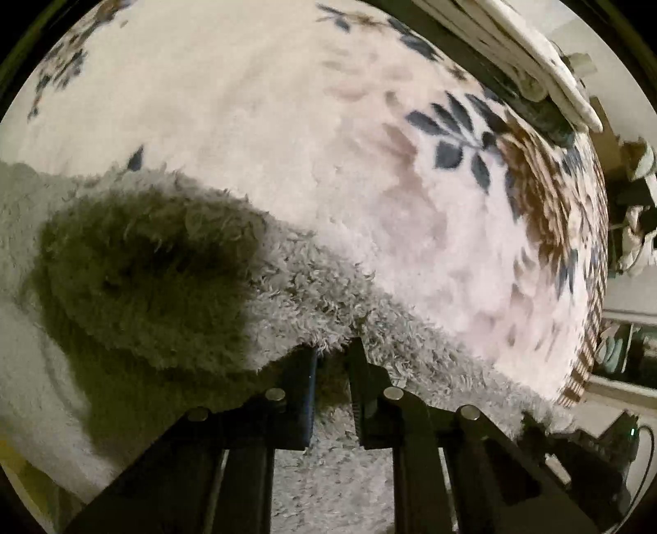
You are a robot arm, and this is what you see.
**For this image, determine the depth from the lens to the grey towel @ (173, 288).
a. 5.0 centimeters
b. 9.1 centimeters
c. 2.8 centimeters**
b

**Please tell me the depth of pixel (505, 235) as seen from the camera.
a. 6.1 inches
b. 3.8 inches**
a

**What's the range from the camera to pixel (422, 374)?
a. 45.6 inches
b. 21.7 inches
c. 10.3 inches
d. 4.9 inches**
d

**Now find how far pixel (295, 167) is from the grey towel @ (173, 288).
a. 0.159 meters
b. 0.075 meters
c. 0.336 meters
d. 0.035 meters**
b

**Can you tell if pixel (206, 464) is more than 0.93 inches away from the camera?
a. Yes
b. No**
a

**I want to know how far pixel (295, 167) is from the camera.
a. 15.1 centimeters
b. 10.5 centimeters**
b

